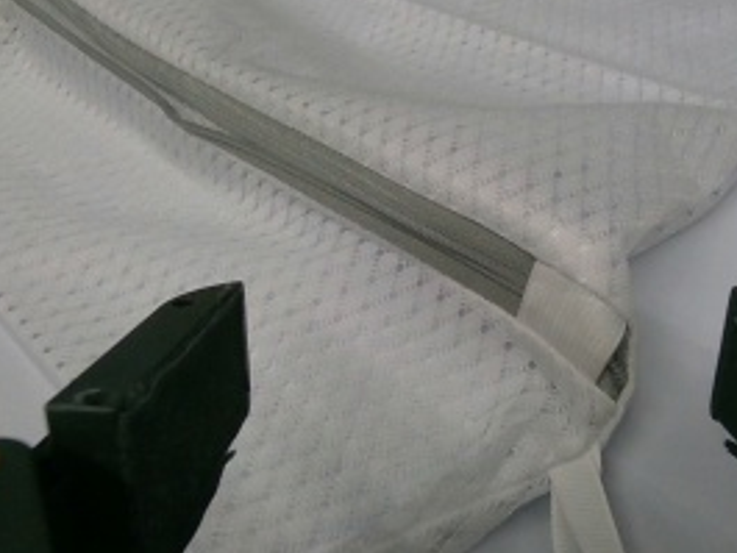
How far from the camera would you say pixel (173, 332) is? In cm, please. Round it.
The camera sees pixel (173, 332) at a depth of 8 centimetres.

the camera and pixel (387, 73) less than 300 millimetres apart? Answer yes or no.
Yes.

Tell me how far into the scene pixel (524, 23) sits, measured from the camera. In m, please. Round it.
The distance between the lens and pixel (524, 23) is 0.22 metres.

